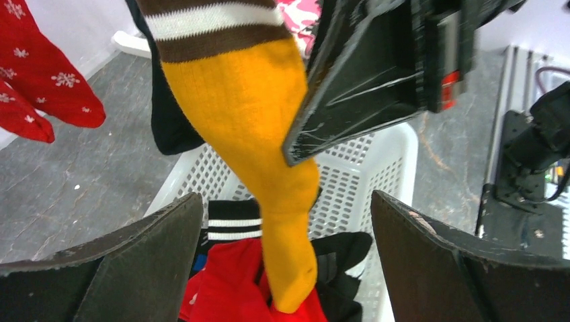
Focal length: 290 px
Between point (462, 197) and point (267, 78), which is nearer the lens?
Point (267, 78)
Quick check: how far is point (430, 276) from point (480, 300)?
About 0.022 m
How far off is point (462, 197) from point (251, 24)?
About 0.443 m
Checking: how far is point (480, 300) from my camera right now?
About 0.064 m
Not the pixel distance, the real one: how far is point (263, 172) from point (267, 78)?
About 0.052 m
What's the distance to point (430, 276) from the camera position?
About 0.086 m
